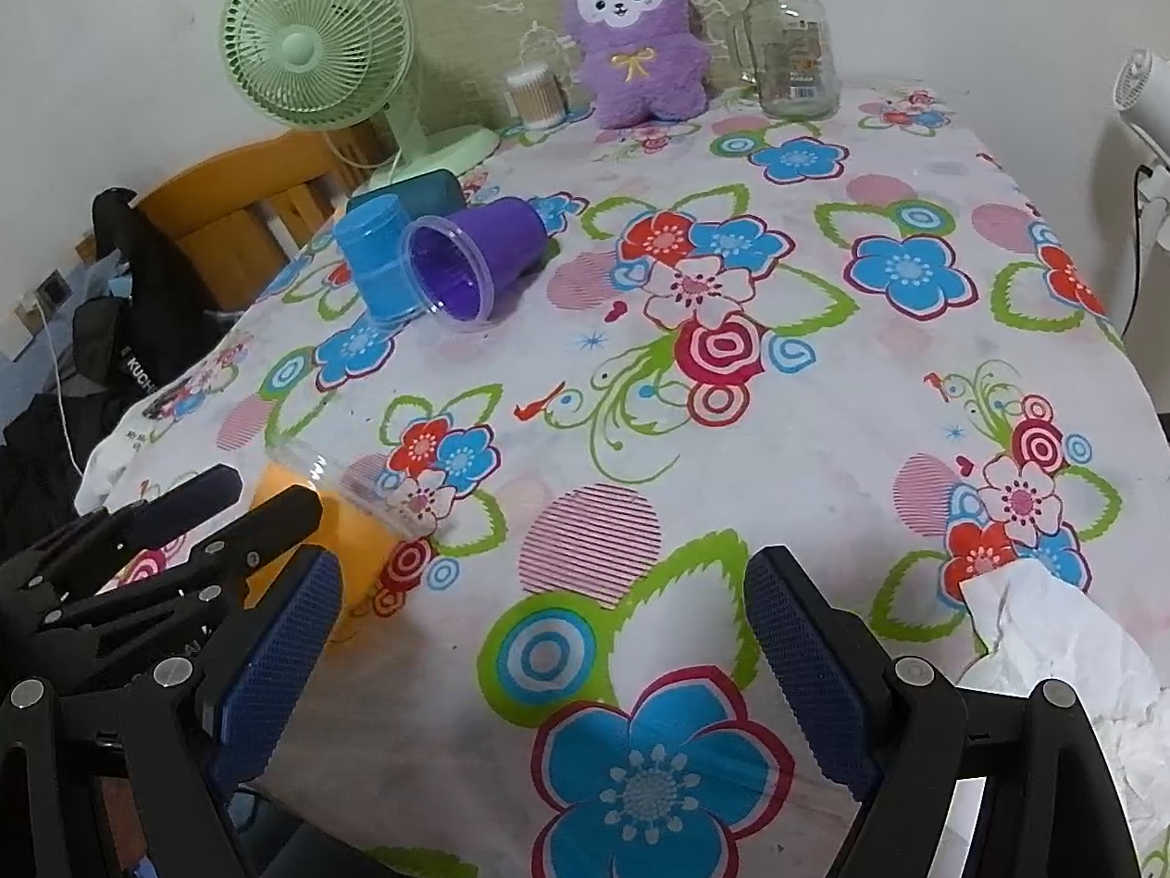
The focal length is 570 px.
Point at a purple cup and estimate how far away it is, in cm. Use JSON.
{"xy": [471, 256], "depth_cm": 32.3}
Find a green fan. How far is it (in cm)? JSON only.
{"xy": [317, 26], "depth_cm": 43.5}
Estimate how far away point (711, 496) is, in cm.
22.4
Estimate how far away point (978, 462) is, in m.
0.185
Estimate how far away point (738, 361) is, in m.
0.270
